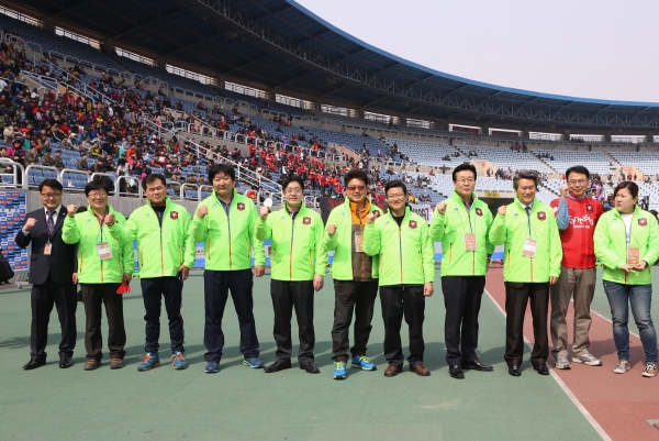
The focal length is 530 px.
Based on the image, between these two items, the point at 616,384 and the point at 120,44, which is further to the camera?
the point at 120,44

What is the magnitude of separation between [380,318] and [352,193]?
3390 millimetres

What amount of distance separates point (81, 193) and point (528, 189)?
34.6ft

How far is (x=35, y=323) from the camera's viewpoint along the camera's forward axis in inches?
212

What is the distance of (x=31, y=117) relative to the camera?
1598 cm

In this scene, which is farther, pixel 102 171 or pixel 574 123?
pixel 574 123

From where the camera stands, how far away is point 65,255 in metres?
5.44

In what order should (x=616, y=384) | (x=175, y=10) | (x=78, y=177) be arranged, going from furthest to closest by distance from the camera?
(x=175, y=10) > (x=78, y=177) > (x=616, y=384)

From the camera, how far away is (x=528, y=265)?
5.11 meters

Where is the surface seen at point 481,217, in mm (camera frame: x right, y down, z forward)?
(1491, -32, 5227)

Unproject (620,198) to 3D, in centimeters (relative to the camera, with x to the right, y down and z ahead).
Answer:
(286, -22, 524)

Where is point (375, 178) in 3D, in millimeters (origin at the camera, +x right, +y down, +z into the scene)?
(2896, -2652, 33875)

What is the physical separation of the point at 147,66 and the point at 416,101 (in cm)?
2243

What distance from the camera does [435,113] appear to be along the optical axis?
5006cm

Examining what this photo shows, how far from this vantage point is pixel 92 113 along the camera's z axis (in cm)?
1994

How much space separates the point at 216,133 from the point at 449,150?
25713 millimetres

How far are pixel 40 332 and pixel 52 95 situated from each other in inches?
616

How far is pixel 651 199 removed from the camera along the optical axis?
41562 mm

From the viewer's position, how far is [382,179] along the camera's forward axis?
35.6 metres

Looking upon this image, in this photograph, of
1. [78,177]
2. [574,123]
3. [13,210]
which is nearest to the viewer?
[13,210]

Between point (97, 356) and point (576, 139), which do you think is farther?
point (576, 139)

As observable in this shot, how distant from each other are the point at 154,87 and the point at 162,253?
2820 cm

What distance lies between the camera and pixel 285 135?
121 ft
